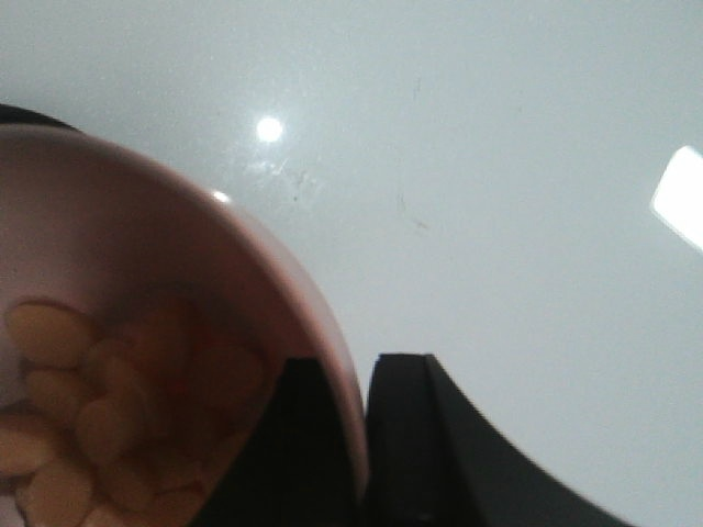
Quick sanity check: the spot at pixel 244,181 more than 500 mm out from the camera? No
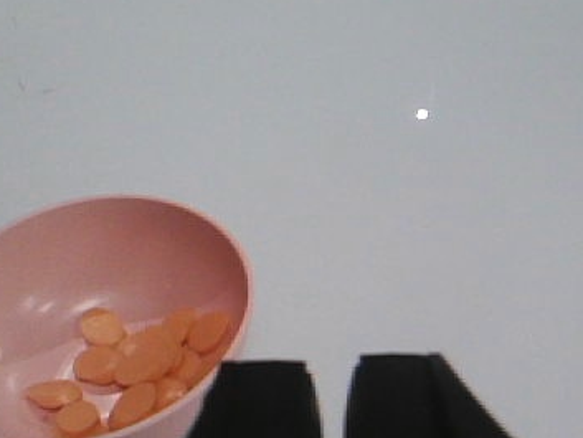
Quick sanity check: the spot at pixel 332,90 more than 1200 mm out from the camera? No
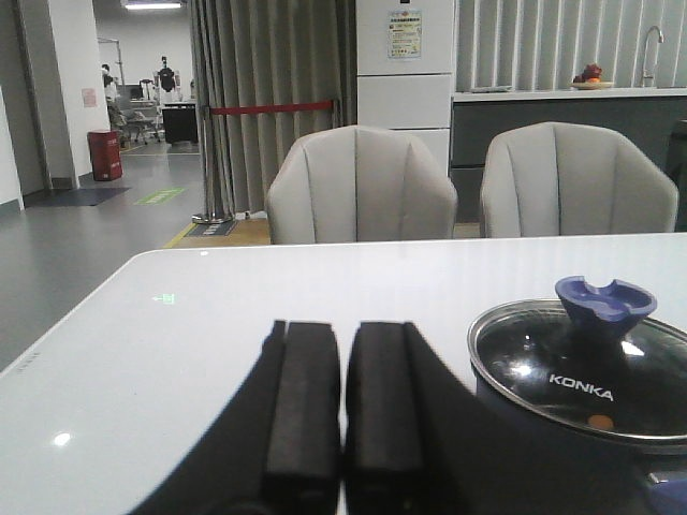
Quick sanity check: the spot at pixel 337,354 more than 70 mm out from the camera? Yes
